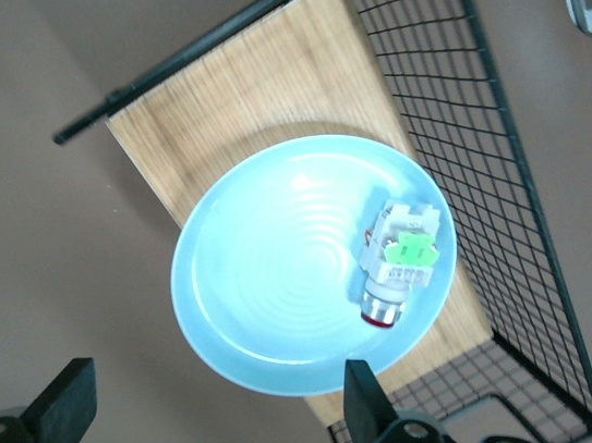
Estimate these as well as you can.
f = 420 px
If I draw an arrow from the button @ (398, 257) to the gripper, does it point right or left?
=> left
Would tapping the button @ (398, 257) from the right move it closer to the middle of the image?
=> yes
